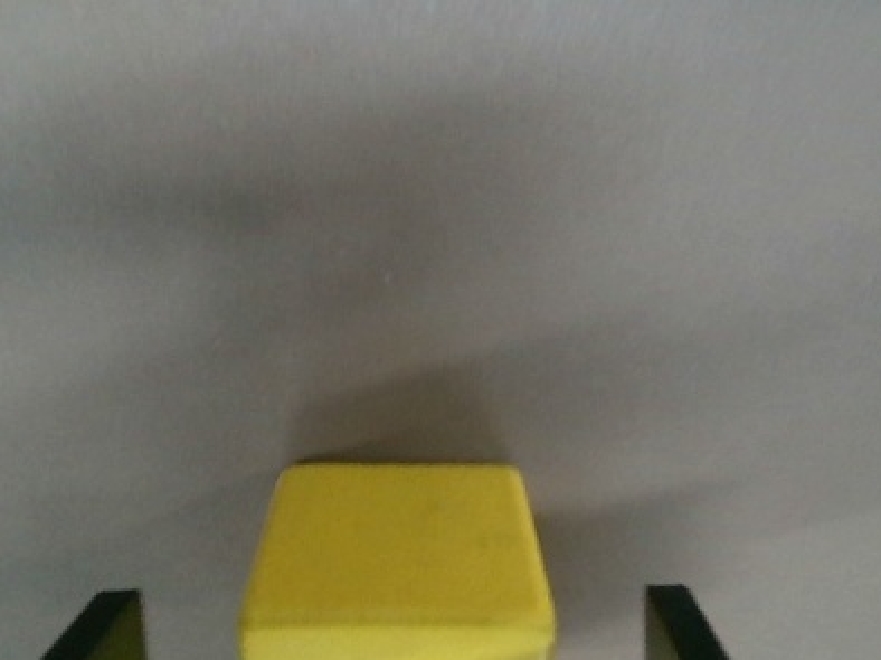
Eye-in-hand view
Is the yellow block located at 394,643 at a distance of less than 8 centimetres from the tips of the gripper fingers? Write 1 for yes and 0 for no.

1

